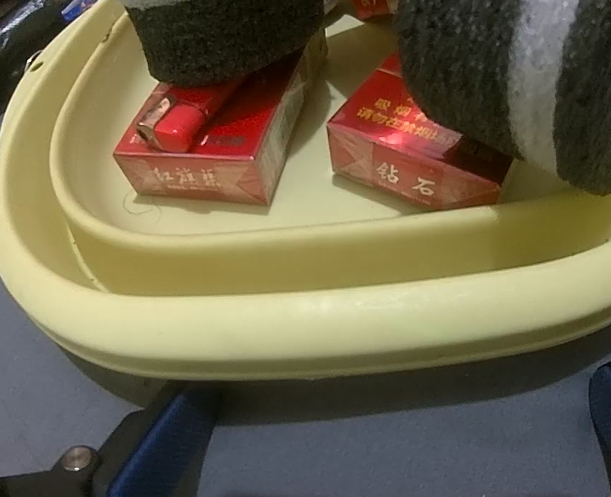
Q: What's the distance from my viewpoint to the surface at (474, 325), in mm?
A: 70 millimetres
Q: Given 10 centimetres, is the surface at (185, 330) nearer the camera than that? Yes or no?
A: Yes
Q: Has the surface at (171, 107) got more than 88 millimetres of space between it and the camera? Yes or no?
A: Yes
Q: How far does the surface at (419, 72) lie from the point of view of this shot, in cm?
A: 8.5 centimetres
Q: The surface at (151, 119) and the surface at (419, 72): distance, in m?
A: 0.091 metres
